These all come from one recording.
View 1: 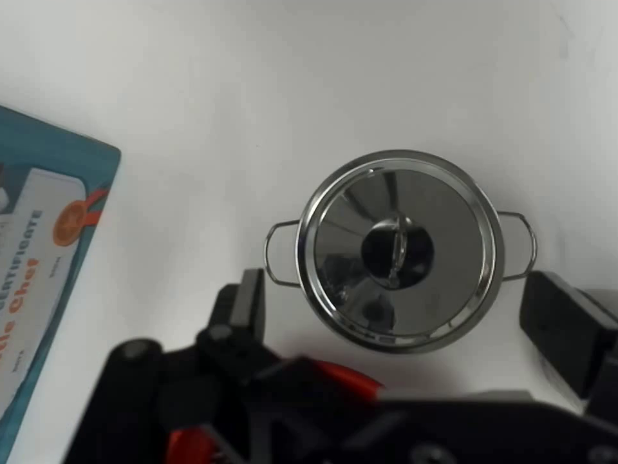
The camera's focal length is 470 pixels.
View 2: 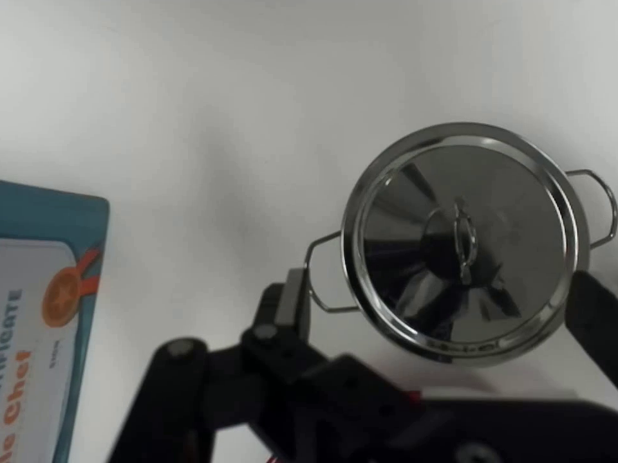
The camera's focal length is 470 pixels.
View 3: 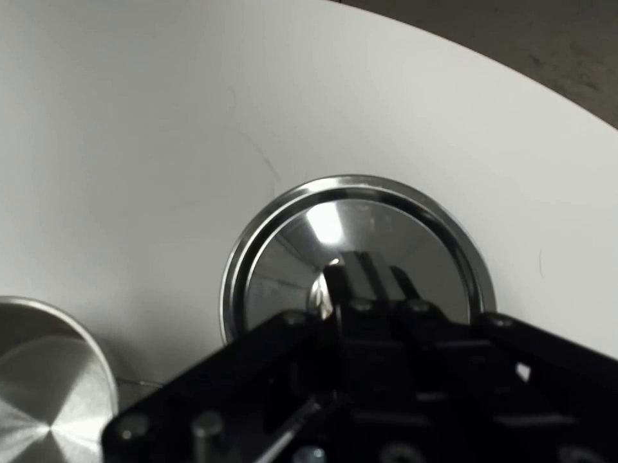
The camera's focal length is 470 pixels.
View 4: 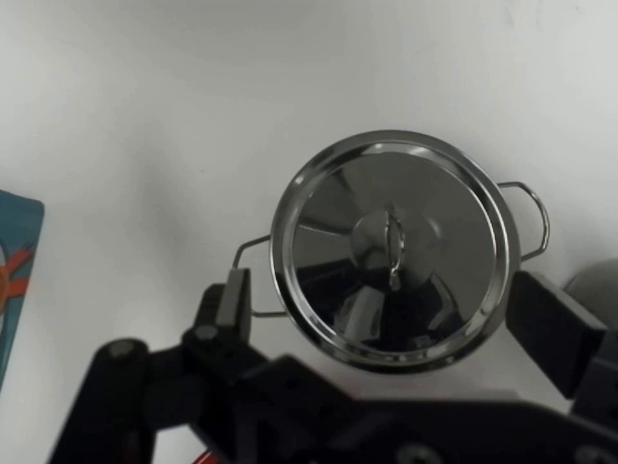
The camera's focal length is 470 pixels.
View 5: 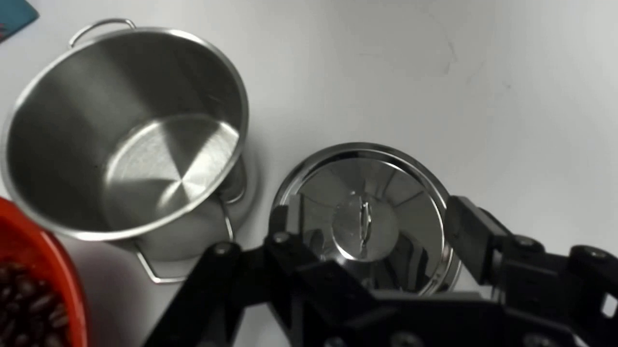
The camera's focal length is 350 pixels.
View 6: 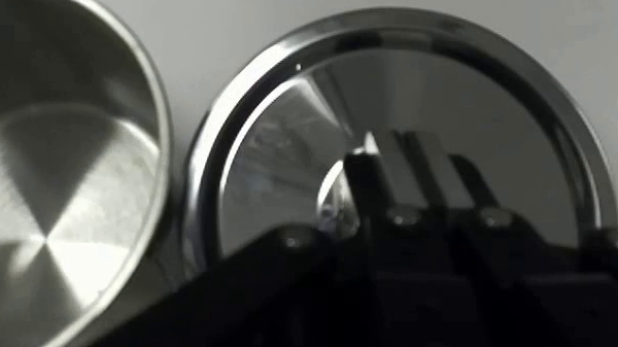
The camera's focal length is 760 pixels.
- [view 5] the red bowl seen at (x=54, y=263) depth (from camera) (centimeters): 12.9
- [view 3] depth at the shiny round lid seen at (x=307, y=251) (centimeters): 19.3
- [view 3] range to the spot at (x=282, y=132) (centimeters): 28.6
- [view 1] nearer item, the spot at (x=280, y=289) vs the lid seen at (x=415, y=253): lid seen at (x=415, y=253)
